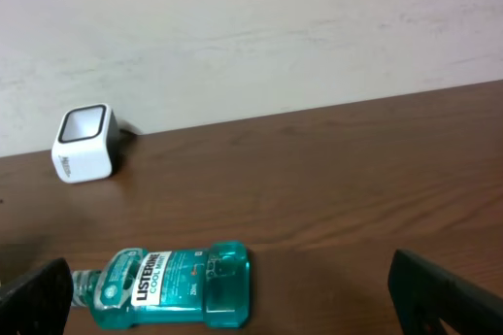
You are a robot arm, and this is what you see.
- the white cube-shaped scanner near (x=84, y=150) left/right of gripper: left
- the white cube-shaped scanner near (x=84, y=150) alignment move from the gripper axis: 20.9 cm left, 9.8 cm down
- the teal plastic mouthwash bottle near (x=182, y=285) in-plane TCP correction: 3.4 cm left, 11.8 cm down
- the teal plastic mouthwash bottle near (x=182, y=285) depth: 25.1 cm
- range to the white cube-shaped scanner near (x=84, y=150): 46.8 cm
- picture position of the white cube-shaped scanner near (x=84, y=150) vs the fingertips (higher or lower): higher
